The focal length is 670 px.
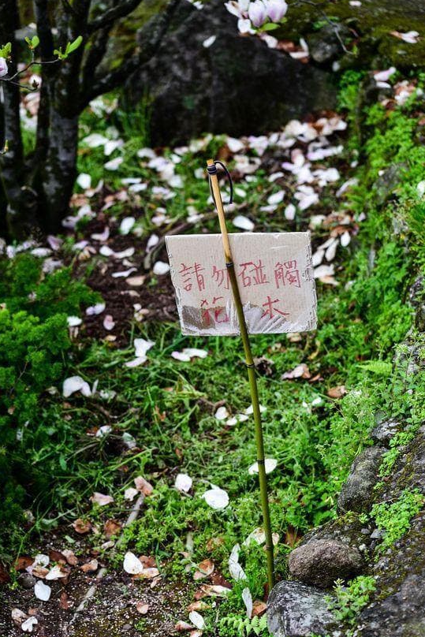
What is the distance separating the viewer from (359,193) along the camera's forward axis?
3948 millimetres

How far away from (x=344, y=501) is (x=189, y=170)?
2927mm

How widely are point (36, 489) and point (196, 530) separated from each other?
70 cm

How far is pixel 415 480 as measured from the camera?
2.04 m

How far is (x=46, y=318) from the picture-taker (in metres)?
2.85

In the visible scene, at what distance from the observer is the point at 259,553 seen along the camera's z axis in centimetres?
243

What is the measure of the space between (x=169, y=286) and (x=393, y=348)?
1.52 metres

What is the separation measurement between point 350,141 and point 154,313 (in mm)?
1831

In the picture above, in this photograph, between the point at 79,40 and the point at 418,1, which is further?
the point at 418,1

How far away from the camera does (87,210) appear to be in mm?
4462

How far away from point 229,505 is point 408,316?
1080mm

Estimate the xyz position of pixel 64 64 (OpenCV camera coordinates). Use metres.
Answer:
(-0.80, -1.36, 3.62)

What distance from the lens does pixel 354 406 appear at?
2.53 metres

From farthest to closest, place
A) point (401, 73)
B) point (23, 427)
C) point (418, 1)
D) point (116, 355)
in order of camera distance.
point (418, 1) > point (401, 73) > point (116, 355) > point (23, 427)

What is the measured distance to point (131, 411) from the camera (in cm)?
313

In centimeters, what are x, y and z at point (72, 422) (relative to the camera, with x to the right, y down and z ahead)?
(-64, 48, 306)

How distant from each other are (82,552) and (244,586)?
0.70 metres

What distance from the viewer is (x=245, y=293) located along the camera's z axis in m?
2.03

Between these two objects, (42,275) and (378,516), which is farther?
(42,275)

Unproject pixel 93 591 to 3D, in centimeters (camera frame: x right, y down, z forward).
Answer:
(-44, 102, 248)

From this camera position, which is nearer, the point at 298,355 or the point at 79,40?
the point at 79,40

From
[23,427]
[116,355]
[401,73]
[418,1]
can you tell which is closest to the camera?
[23,427]

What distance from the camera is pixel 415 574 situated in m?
1.79
